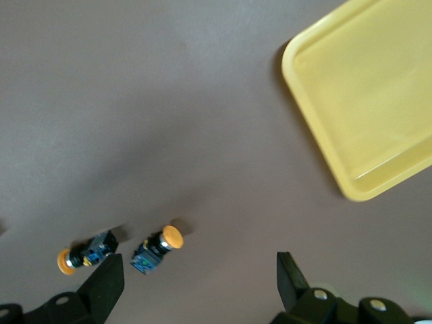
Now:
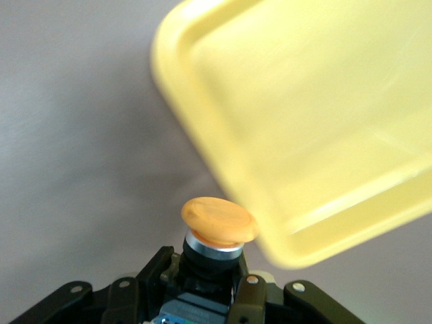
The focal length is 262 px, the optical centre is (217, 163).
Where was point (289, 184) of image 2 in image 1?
[351, 143]
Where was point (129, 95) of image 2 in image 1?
[257, 89]
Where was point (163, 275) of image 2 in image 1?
on the gripper
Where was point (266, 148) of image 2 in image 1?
[336, 118]
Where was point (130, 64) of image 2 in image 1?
[259, 70]
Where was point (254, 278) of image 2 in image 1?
on the gripper
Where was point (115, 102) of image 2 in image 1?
[248, 93]
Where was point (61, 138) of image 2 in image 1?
[214, 117]
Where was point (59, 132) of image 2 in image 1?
[213, 114]
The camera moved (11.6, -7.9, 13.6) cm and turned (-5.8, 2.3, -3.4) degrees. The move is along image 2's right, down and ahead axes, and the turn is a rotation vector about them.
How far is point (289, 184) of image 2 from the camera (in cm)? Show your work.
In image 1: (351, 143)
Lens distortion: small
With the camera's turn undone = (351, 143) rotated by (5.8, -2.3, 3.4) degrees = (341, 124)
Disparity in y = 124 − 184 = -60 px
Pixels from centre = 124 − 163 = -39 px
Depth = (focal length × move down − pixels from centre × move ahead) ÷ disparity = (262 × (-7.9) − (-39) × 13.6) ÷ (-60) = (-2069.8 − (-530.4)) ÷ (-60) = -1539.4 ÷ (-60) = 25.7 cm
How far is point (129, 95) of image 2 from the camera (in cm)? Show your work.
In image 1: (257, 89)
Lens distortion: small
With the camera's turn undone = (257, 89) rotated by (5.8, -2.3, 3.4) degrees = (253, 62)
Disparity in x = 253 − 129 = 124 px
Pixels from centre = 253 − 217 = 36 px
Depth = (focal length × move right − pixels from centre × move ahead) ÷ disparity = (262 × 11.6 − 36 × 13.6) ÷ 124 = (3039.2 − 489.6) ÷ 124 = 2549.6 ÷ 124 = 20.6 cm
